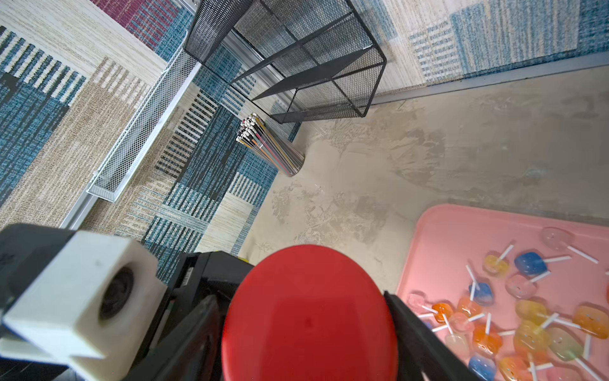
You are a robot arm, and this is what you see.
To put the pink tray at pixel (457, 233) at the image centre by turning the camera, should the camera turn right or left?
right
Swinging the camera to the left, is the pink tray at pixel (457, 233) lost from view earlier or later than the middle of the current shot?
earlier
